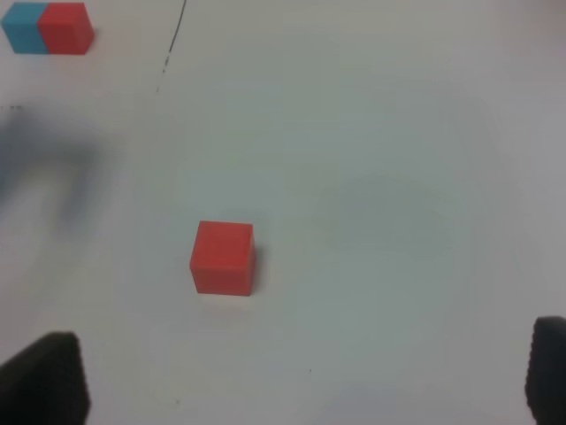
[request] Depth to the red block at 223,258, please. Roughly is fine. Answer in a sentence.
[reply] The red block at 223,258 sits 0.33 meters from the camera.
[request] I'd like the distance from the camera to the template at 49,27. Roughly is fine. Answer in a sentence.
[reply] The picture puts the template at 49,27 at a depth of 0.51 meters.
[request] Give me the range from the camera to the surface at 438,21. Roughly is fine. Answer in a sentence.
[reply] The range from the camera to the surface at 438,21 is 0.58 meters.
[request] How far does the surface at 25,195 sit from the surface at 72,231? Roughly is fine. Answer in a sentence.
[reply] distance from the surface at 72,231 to the surface at 25,195 is roughly 0.06 meters
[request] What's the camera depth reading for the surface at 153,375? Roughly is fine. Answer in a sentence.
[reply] The surface at 153,375 sits 0.33 meters from the camera.
